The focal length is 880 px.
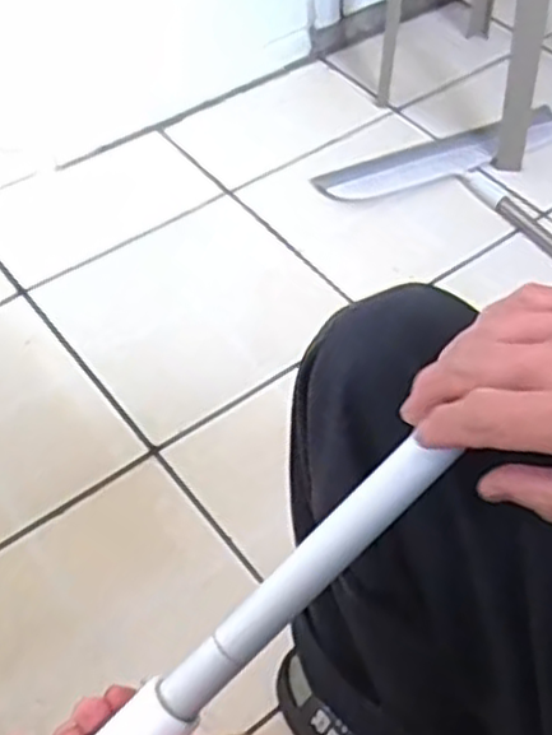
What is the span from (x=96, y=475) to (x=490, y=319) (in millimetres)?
632

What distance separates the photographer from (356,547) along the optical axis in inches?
15.35

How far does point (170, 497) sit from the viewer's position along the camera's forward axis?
0.89 metres

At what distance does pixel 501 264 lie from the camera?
1.08 m

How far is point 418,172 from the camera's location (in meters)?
1.18

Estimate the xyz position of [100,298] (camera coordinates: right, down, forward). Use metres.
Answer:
(-0.209, -0.082, 1.081)

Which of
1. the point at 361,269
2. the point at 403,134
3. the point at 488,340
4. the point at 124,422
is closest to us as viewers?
the point at 488,340

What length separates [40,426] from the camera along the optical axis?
3.196 feet

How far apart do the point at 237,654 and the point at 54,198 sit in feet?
2.99

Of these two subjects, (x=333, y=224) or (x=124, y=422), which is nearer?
(x=124, y=422)

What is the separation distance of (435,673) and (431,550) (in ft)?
0.31

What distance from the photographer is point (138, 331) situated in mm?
1047

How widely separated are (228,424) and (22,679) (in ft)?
1.02

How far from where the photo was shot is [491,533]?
1.369 ft

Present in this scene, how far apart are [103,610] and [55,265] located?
46.6 cm

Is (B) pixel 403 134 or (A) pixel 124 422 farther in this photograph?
(B) pixel 403 134

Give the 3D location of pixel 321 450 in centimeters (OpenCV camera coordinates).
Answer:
(2.4, 4.2, 44.0)

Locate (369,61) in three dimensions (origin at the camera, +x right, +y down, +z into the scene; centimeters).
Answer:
(14.3, -46.3, 133.4)

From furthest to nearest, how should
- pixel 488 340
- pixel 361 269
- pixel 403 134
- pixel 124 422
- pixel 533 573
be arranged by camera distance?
pixel 403 134 → pixel 361 269 → pixel 124 422 → pixel 533 573 → pixel 488 340

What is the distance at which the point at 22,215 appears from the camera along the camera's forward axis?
3.816 feet

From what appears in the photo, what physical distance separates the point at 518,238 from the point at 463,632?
2.448ft

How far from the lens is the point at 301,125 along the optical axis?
4.014 feet
